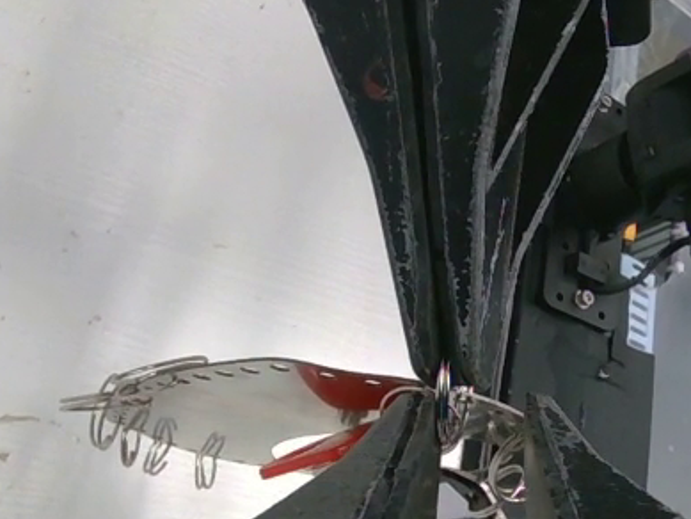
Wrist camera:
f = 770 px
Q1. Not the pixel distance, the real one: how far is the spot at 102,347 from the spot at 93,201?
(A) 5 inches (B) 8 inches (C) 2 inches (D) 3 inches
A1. D

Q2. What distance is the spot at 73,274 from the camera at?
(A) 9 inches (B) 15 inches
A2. B

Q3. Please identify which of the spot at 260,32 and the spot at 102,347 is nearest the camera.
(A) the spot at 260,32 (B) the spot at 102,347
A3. B

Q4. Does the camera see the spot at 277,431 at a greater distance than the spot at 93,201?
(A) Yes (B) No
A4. B

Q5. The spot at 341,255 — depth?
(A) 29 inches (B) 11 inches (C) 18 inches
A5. C

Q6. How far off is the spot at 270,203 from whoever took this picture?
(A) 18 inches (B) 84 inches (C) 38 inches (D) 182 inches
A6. A

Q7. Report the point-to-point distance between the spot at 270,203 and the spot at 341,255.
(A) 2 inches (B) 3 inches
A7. A

